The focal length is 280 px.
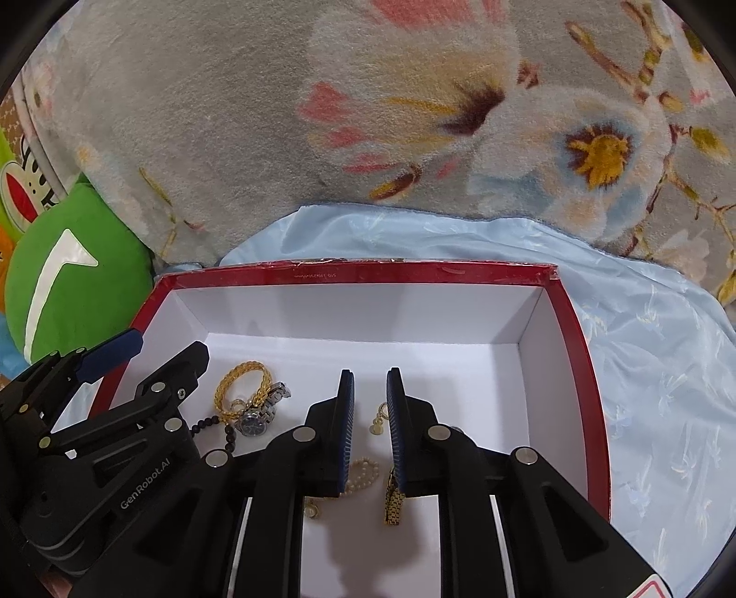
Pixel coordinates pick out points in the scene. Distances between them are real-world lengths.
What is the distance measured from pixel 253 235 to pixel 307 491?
320 mm

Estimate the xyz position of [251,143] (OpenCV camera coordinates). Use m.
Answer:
(-0.111, -0.156, 0.219)

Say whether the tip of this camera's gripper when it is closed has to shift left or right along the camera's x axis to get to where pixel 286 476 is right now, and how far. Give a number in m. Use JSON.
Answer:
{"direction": "left", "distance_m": 0.022}

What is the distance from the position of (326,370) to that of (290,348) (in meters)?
0.044

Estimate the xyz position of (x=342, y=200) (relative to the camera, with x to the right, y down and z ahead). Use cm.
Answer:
(-2.8, -10.9, 27.2)

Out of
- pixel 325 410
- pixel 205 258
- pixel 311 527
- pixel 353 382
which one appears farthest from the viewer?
pixel 205 258

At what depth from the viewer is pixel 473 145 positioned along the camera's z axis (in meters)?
0.195

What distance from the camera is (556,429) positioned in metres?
0.133

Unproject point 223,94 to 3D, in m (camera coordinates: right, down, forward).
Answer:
(-0.128, -0.187, 0.171)

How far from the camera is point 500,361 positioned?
0.702 ft

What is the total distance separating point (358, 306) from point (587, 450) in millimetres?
177

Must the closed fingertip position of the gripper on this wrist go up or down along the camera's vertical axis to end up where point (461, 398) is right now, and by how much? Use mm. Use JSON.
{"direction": "down", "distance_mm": 31}

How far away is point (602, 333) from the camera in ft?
0.643

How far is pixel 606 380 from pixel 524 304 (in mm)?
118

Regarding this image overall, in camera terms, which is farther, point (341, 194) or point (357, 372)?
point (341, 194)

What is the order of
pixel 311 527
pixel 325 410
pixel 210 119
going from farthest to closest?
pixel 210 119 > pixel 311 527 > pixel 325 410

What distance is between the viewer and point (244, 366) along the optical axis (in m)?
0.241

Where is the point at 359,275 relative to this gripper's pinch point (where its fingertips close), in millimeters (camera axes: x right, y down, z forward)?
(-8, -59, 59)

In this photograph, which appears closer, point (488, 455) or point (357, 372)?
point (488, 455)

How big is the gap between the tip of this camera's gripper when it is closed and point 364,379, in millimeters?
98

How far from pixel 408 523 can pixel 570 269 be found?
240 mm

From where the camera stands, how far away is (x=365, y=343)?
0.806 ft

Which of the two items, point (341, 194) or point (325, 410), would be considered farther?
point (341, 194)

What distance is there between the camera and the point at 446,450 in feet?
0.230

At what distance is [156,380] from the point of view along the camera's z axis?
3.80 inches

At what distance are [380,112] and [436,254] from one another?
129 mm

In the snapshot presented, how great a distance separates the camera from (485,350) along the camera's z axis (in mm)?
222
